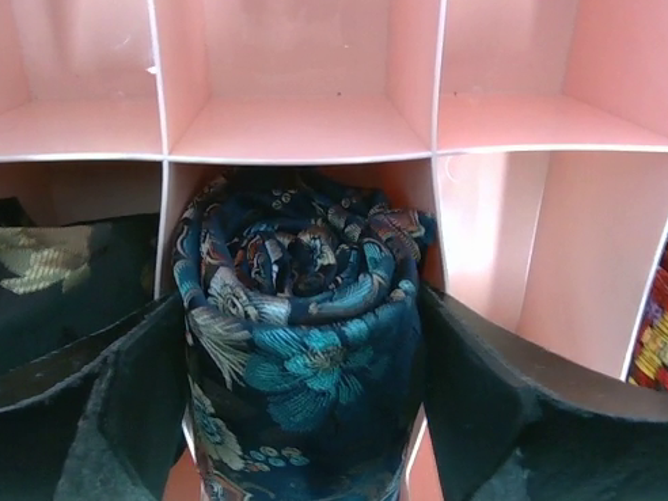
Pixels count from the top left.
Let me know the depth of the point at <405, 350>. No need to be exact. 11 cm
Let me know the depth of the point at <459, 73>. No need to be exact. 17 cm
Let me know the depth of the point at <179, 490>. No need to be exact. 16 cm
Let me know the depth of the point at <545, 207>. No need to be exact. 19 cm
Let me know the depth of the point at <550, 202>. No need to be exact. 19 cm
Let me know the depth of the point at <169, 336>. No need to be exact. 11 cm
